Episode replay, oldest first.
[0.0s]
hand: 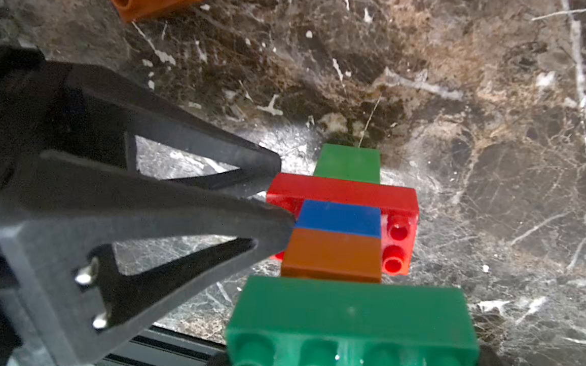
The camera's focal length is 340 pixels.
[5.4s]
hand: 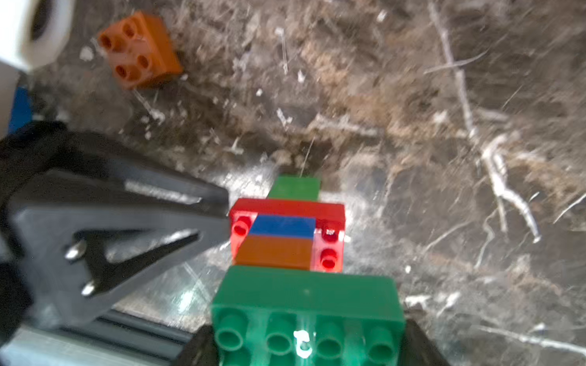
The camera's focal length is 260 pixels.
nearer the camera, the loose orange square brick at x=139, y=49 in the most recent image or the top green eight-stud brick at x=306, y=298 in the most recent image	The top green eight-stud brick.
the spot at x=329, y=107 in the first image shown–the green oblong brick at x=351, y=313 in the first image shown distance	116 mm.
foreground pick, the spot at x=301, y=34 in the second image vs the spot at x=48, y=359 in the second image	The spot at x=301, y=34 in the second image.
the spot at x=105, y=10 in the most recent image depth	177 mm.
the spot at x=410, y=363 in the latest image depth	77 mm.
